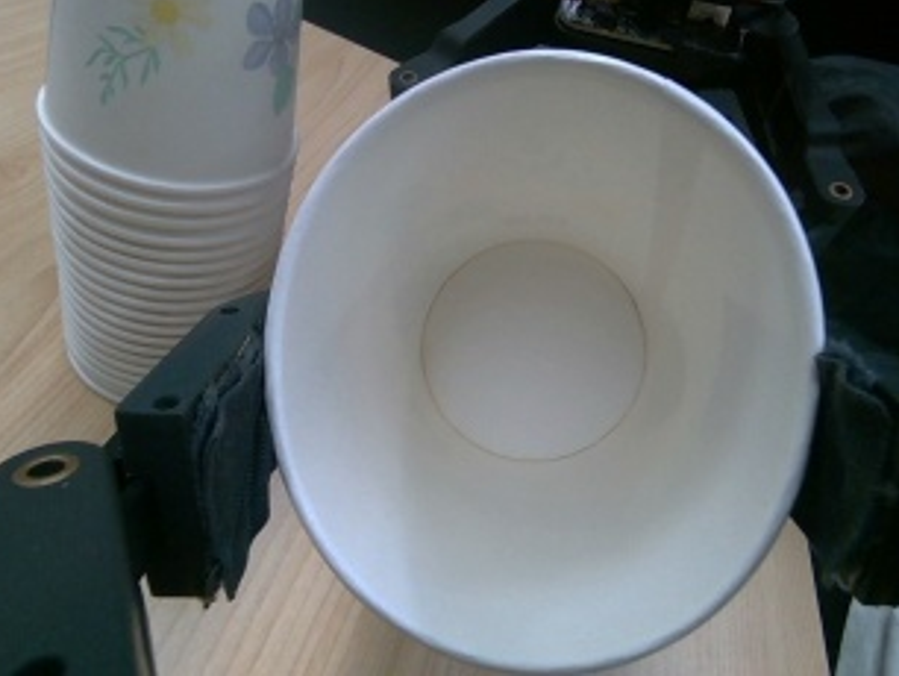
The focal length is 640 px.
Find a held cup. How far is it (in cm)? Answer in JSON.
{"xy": [542, 360], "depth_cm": 13.4}
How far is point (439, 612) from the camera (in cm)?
8.4
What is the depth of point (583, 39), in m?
0.172
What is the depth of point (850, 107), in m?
0.251
